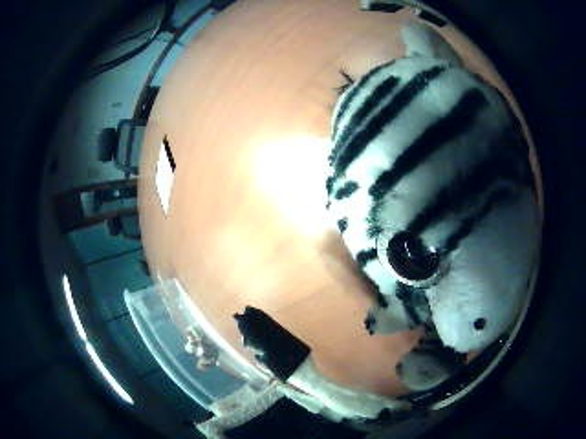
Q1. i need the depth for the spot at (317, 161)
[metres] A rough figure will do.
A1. 0.09 metres.

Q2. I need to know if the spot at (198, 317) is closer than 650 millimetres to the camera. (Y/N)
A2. Y.

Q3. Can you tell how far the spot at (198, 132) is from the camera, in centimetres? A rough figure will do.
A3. 15 centimetres.

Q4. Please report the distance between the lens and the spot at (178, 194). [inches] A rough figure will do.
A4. 8 inches.

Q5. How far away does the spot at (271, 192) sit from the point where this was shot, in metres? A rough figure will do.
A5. 0.11 metres.

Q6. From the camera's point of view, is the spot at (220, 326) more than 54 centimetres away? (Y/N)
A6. N.

